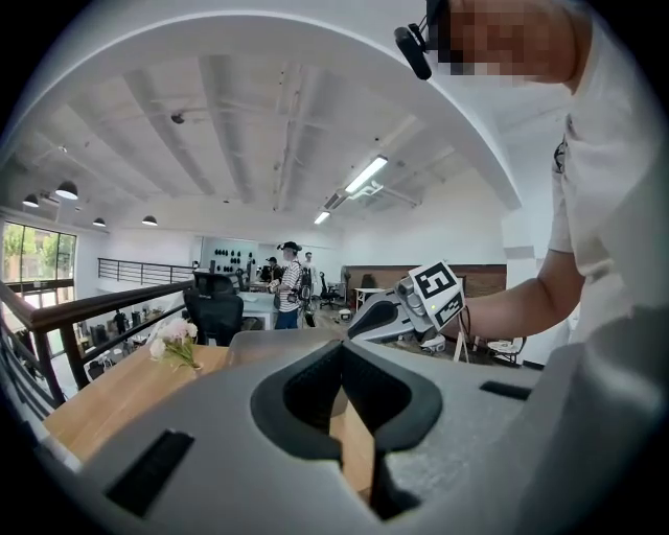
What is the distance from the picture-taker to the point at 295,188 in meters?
4.180

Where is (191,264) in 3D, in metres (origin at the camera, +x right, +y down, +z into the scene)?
(-5.442, -0.021, 4.760)

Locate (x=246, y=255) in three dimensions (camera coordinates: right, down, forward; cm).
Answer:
(-330.3, -36.9, 537.0)

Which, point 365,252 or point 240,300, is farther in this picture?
point 365,252

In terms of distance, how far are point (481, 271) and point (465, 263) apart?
0.305m

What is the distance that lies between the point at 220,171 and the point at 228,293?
4.351 metres

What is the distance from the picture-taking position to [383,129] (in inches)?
77.12

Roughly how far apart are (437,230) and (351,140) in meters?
2.351

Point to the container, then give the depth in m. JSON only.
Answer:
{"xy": [256, 341], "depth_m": 0.520}

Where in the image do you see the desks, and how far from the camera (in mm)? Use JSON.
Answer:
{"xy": [257, 304], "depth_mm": 1711}

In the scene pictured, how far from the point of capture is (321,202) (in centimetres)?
491.4

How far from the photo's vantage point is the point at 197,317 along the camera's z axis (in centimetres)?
93.0

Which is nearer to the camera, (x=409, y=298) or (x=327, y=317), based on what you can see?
(x=409, y=298)

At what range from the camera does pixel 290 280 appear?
1.851 metres

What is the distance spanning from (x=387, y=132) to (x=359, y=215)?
3.304 metres

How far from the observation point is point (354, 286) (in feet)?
18.510

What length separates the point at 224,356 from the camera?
65.5 centimetres

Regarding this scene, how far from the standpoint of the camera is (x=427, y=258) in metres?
3.064

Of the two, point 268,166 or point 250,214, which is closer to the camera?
point 268,166
